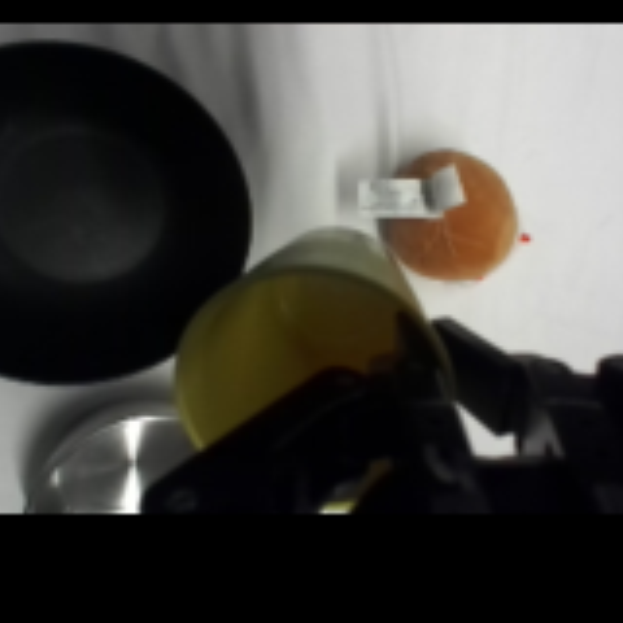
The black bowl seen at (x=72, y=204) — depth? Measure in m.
0.297 m.
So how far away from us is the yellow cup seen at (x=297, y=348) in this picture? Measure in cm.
21.2 cm.
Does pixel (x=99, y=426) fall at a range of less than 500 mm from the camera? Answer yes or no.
Yes.
